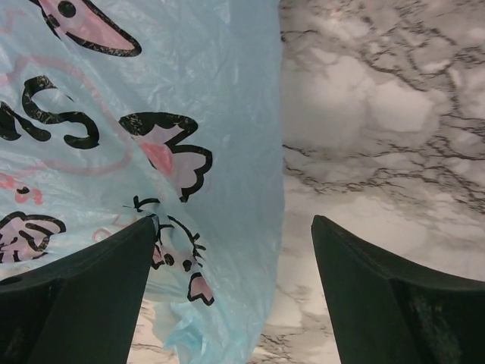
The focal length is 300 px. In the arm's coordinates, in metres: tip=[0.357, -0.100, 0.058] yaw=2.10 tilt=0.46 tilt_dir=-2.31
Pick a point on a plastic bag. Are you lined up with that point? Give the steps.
Plastic bag: at (139, 106)
Where the gripper would land: (241, 195)
Gap right in the picture ≈ -0.051 m
Gap up in the picture ≈ 0.053 m
Picture right, in the arm's axes = (cos(yaw), sin(yaw)) = (cos(2.10), sin(2.10)) = (-0.505, 0.863)
Picture up, in the arm's axes = (-sin(yaw), cos(yaw)) = (-0.863, -0.505)
Move = gap right · picture right + gap up · picture up = -0.051 · (-0.505, 0.863) + 0.053 · (-0.863, -0.505) = (-0.020, -0.071) m
Target = tip + move = (0.357, -0.100) + (-0.020, -0.071) = (0.337, -0.171) m
Distance to move = √((-0.020)² + (-0.071)²) = 0.074 m
Lined up (within 0.02 m)? 0.074 ≥ 0.02, so no
